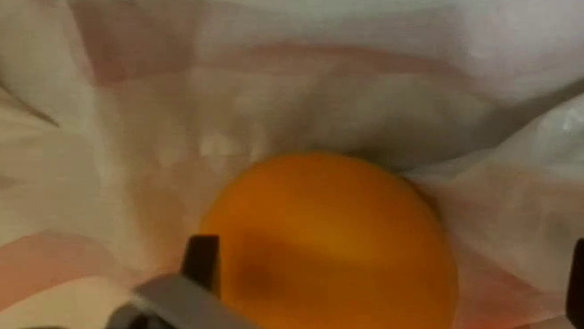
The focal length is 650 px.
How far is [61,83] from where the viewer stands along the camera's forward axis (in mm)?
192

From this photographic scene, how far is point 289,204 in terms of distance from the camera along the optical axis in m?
0.164

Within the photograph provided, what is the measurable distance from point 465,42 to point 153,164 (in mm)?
94

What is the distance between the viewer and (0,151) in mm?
212

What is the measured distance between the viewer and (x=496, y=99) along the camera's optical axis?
0.171 metres

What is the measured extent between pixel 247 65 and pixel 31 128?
0.246 feet

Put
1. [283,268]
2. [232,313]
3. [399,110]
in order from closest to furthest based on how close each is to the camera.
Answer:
[232,313], [283,268], [399,110]

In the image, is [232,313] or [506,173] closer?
[232,313]

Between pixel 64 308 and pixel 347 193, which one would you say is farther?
pixel 64 308

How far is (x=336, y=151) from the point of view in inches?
7.62

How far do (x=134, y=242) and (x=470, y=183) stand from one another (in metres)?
0.105

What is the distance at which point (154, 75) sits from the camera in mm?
176

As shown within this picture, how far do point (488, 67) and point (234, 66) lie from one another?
2.62 inches

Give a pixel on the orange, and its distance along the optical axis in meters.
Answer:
[337, 271], 0.159 meters

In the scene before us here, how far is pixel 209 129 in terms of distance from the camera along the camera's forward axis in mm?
194

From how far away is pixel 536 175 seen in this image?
161 millimetres

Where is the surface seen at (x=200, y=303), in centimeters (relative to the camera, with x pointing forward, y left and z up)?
(11.4, 1.6, -2.4)

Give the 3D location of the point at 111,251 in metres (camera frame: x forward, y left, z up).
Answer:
(0.229, 0.064, -0.031)
